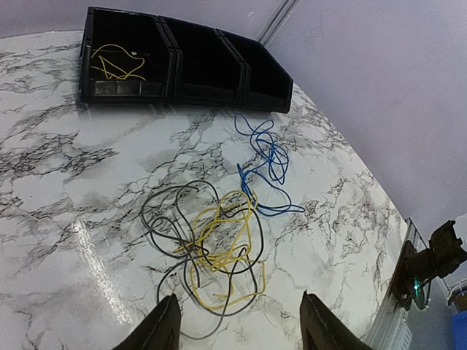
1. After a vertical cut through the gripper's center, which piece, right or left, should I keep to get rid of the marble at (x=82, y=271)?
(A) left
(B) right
B
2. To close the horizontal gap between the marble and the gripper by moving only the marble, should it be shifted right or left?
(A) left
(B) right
B
